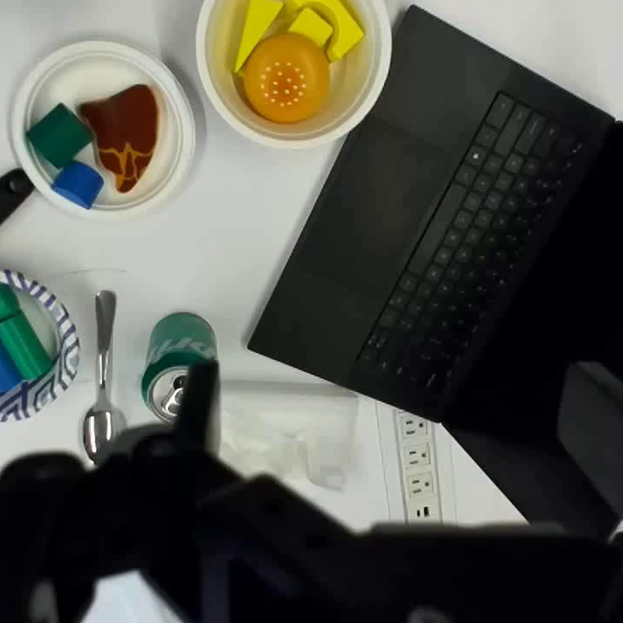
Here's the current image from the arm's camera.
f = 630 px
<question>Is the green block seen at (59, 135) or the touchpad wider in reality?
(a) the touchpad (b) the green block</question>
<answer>a</answer>
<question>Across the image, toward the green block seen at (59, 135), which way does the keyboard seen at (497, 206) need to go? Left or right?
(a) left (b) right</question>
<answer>a</answer>
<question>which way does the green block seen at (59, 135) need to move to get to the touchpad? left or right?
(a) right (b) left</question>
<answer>a</answer>
